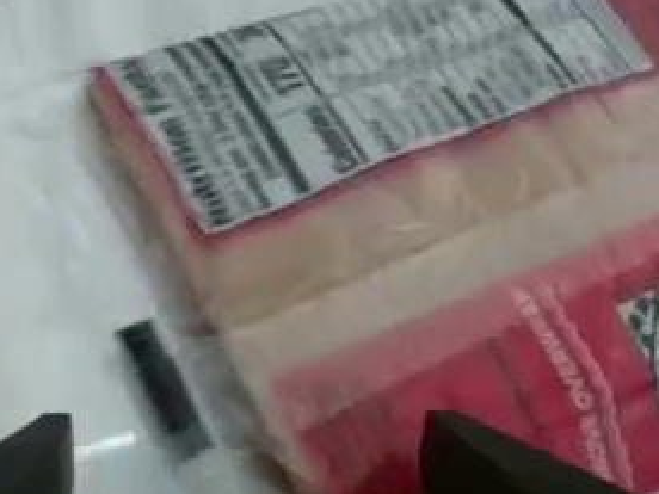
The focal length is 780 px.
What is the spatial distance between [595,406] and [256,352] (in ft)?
0.187

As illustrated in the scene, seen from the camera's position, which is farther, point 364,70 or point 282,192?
point 364,70

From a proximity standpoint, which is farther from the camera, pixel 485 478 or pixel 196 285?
pixel 196 285

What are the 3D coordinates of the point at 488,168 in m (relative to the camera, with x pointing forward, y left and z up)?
(0.149, -0.027, 0.014)

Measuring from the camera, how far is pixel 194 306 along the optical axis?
0.127 meters

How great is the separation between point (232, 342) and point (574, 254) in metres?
0.065

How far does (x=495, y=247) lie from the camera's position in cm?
14.1

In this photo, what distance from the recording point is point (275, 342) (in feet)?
0.391

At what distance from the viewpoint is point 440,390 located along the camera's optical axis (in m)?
0.125

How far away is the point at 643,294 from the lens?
0.481ft

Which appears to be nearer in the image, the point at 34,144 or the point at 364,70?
the point at 34,144

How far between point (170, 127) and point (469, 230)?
54 millimetres

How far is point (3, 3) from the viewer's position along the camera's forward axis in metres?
0.142

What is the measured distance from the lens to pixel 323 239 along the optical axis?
129mm

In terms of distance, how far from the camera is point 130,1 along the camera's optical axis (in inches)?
6.06

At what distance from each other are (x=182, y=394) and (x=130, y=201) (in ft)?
0.118

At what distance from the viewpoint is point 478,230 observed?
0.465 ft

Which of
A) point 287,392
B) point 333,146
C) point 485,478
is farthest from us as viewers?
point 333,146

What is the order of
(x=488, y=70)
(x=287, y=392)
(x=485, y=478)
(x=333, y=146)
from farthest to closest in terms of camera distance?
(x=488, y=70)
(x=333, y=146)
(x=287, y=392)
(x=485, y=478)

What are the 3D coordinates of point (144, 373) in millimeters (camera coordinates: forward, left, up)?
(120, 29, -20)

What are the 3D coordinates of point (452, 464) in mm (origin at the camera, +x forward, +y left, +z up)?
(99, -15, -27)

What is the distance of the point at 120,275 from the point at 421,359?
51mm

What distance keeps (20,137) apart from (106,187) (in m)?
0.018
